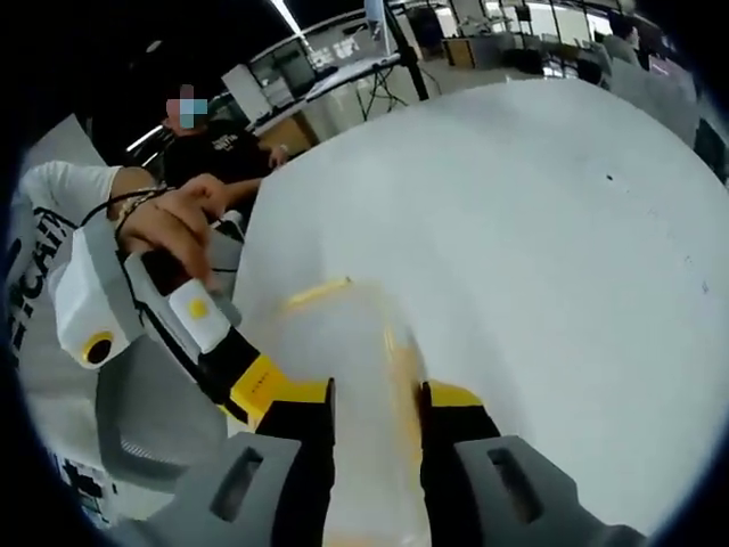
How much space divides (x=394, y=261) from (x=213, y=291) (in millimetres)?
178

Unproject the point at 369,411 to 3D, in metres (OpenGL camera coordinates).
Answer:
(-0.004, -0.111, -0.178)

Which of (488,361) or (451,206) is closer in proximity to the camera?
(488,361)

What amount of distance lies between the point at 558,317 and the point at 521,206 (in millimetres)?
135

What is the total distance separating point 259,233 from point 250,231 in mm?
40

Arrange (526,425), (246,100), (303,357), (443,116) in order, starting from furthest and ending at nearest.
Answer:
(246,100) > (443,116) > (303,357) > (526,425)

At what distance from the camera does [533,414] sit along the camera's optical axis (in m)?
0.13

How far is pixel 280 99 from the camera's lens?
2.97m

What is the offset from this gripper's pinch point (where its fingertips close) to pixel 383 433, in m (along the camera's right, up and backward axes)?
(-0.004, -0.069, -0.036)

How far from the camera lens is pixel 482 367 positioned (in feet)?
0.54

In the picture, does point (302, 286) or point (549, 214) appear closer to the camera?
point (549, 214)

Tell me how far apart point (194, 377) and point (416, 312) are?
191 millimetres

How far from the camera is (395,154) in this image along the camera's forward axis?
1.254 feet

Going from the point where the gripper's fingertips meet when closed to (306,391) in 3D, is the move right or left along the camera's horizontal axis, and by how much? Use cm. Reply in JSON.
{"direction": "left", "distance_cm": 3.9}

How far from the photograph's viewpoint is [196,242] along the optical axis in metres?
0.11

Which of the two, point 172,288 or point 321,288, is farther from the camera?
point 321,288

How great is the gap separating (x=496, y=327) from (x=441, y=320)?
48 millimetres

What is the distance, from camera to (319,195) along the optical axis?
1.296 ft

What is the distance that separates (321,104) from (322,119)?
0.509 ft

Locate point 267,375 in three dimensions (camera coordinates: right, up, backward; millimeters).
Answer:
(-55, -51, -109)

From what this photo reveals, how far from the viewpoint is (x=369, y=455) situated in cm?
15.6

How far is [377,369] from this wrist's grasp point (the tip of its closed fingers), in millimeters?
74

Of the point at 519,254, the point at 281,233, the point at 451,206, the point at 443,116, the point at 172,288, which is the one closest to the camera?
the point at 172,288

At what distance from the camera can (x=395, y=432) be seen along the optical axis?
6.35 inches

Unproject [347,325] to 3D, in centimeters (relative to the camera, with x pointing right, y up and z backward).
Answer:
(-2.6, -4.7, -23.2)

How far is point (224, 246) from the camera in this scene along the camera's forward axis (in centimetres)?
39.6

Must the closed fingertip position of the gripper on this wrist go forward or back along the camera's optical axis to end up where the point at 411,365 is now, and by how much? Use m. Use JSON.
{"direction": "forward", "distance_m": 0.060}
